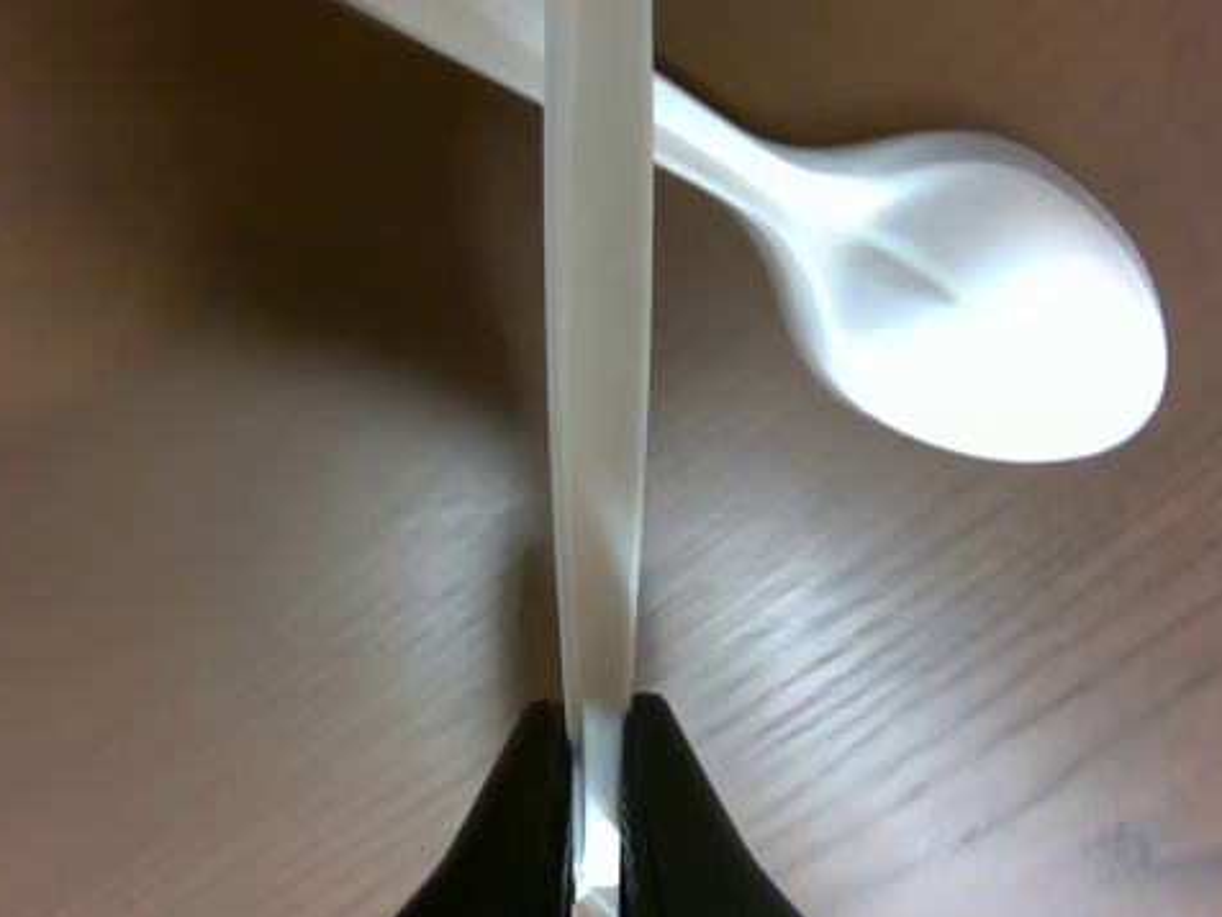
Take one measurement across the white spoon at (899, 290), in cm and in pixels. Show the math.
Real size: about 4.1 cm
Edge pixels: (877, 417), (927, 134)
Size in pixels = sqrt((927 - 877)^2 + (417 - 134)^2) = 287 px
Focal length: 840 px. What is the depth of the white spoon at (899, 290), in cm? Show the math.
Depth = focal length * real size / size in pixels = 840 * 4.1 / 287 = 12.0 cm
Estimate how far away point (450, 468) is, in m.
0.129
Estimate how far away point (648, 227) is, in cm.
11.6
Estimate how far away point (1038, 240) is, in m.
0.114
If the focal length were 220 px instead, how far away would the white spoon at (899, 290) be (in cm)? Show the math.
Depth = focal length * real size / size in pixels = 220 * 4.1 / 287 = 3.1 cm
